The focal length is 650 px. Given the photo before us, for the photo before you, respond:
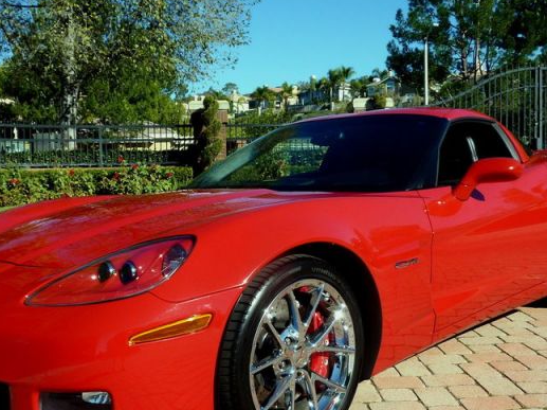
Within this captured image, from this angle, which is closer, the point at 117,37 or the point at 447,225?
the point at 447,225

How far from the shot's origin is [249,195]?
2.99 metres

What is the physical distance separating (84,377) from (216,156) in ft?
43.4

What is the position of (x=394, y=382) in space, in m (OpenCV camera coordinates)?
(0.62, 0.91, 3.34)

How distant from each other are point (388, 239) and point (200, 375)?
1.09 meters

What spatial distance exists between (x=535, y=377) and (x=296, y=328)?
160 centimetres

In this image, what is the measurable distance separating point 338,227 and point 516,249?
1.48 m

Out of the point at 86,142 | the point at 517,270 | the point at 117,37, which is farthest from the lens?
the point at 117,37

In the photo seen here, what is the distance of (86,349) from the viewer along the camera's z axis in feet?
6.50

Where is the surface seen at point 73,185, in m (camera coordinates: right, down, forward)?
(-3.65, -0.35, 11.65)

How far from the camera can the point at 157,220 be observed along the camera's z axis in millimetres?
2562

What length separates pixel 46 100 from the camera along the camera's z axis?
4337 cm

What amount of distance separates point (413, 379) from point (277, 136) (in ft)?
5.50

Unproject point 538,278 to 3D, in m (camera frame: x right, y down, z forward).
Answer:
(1.59, 0.44, 3.97)

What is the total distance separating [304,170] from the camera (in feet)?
11.5

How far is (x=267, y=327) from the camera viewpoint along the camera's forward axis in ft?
7.78

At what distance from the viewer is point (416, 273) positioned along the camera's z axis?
2941 mm

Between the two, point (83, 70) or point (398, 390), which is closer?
point (398, 390)

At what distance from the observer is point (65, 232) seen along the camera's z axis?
265 cm

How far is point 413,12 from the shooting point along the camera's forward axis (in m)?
43.9

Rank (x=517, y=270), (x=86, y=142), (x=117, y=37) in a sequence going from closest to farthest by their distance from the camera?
(x=517, y=270) → (x=86, y=142) → (x=117, y=37)

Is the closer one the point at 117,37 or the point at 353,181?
the point at 353,181

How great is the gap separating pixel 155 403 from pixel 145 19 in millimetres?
18286
